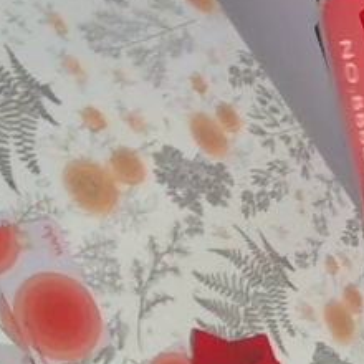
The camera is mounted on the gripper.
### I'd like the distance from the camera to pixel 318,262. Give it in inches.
That's 25.1 in.

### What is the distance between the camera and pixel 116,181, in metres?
0.520 m.

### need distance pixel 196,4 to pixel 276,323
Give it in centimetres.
Roughly 32.1 cm.

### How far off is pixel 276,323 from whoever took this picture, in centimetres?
Estimated at 55.9 cm.

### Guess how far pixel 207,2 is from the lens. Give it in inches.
I'd say 28.4 in.

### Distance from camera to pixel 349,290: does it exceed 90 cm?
No

